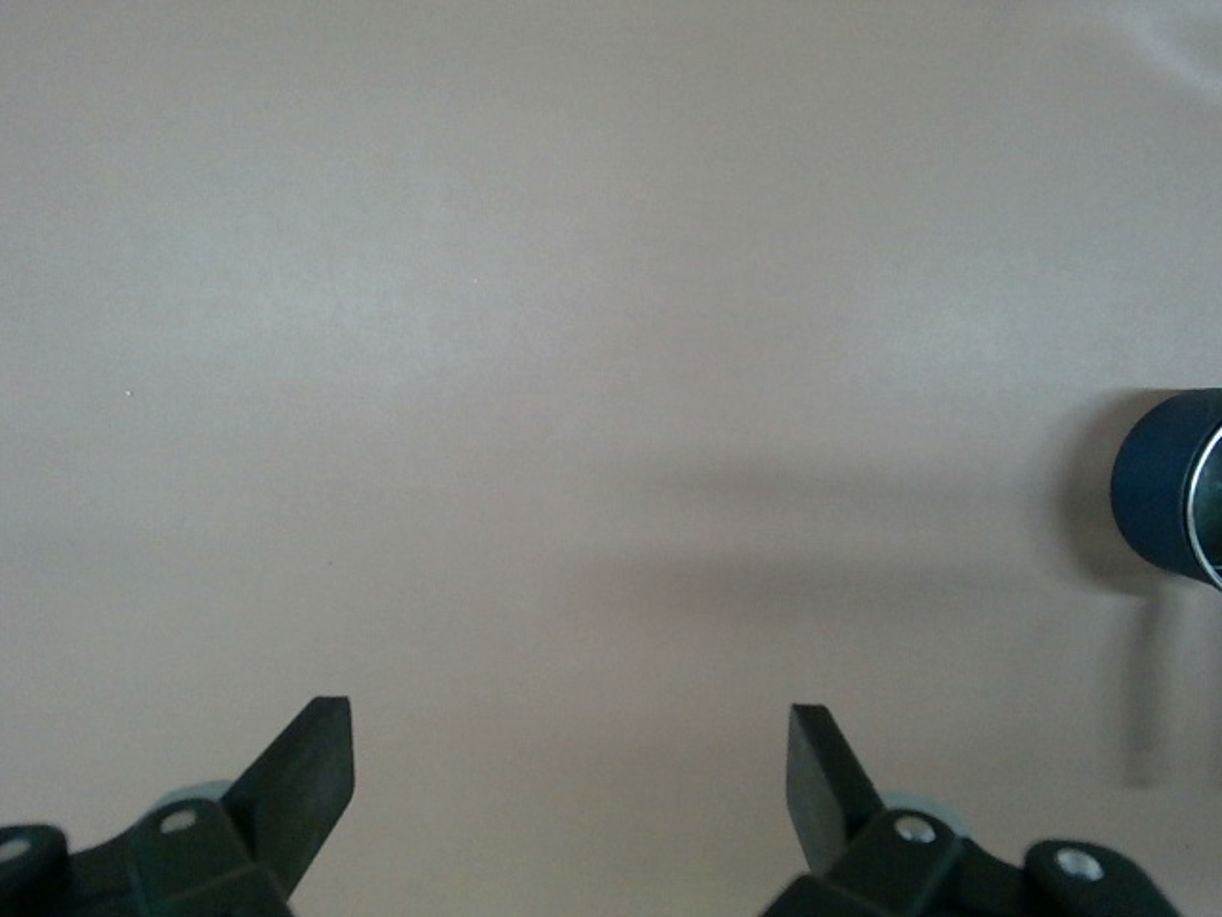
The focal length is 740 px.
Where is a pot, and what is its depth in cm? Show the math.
Location: (1165, 501)
Edges: (1165, 400), (1165, 570)
Span in the image = 570 - 400 = 170 px
Actual span ~ 14.0 cm
Distance from the camera = focal length * actual span / span in the image = 740 * 14.0 / 170 = 60.9 cm
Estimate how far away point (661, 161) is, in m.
0.58
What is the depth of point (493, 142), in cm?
57.8
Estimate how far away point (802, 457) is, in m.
0.61
